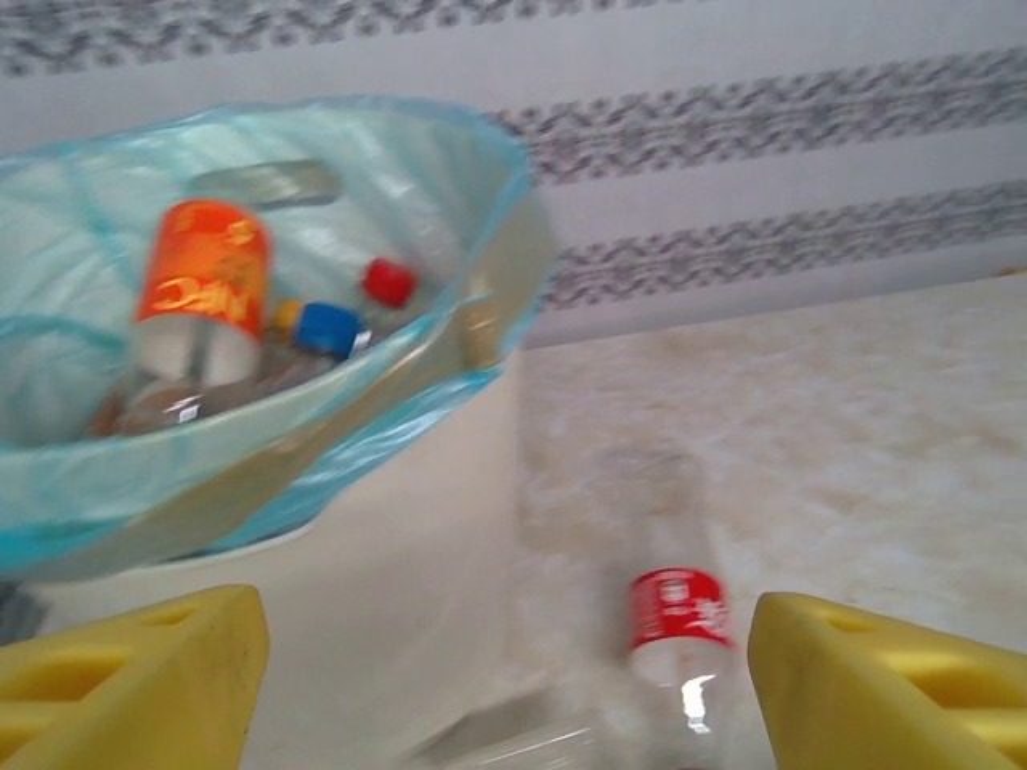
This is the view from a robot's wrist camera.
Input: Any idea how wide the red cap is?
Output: about 1 inch
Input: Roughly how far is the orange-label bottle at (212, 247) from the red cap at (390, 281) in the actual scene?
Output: about 4 inches
